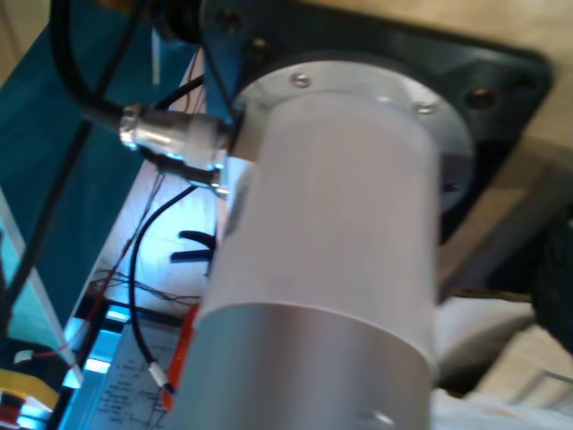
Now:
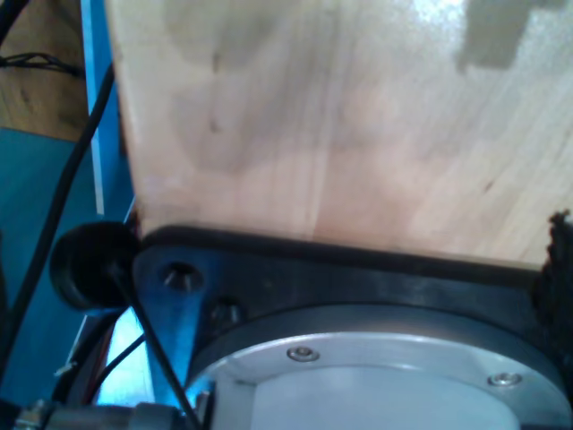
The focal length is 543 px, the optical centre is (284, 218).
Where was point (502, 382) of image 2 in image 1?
[424, 111]
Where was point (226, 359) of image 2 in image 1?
[254, 83]
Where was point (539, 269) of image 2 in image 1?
[449, 29]
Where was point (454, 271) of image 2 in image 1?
[396, 27]
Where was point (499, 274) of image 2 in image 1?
[423, 31]
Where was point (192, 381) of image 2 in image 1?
[232, 101]
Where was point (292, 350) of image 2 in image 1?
[295, 78]
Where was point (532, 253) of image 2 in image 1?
[444, 16]
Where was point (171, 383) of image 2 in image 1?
[219, 103]
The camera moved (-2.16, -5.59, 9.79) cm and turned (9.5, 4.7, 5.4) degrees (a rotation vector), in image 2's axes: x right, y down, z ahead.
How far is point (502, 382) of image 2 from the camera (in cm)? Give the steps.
Same point in image 1: (424, 111)
Lens distortion: small
With the camera's turn undone = (424, 111) rotated by (-9.5, -4.7, -5.4) degrees = (369, 193)
Shift in y = 193 - 382 = -189 px
Pixels from centre = 193 - 218 = -25 px
Depth = (focal length * move down - pixels from centre * move ahead) / shift = (543 * (-5.59) - (-25) * 9.79) / (-189) = (-3035.37 - (-244.75)) / (-189) = -2790.62 / (-189) = 14.8 cm
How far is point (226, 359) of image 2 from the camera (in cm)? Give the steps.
Same point in image 1: (254, 83)
Lens distortion: small
With the camera's turn undone = (254, 83) rotated by (-9.5, -4.7, -5.4) degrees = (202, 180)
Shift in y = 180 - 359 = -179 px
Pixels from centre = 180 - 218 = -38 px
Depth = (focal length * move down - pixels from centre * move ahead) / shift = (543 * (-5.59) - (-38) * 9.79) / (-179) = (-3035.37 - (-372.02)) / (-179) = -2663.35 / (-179) = 14.9 cm
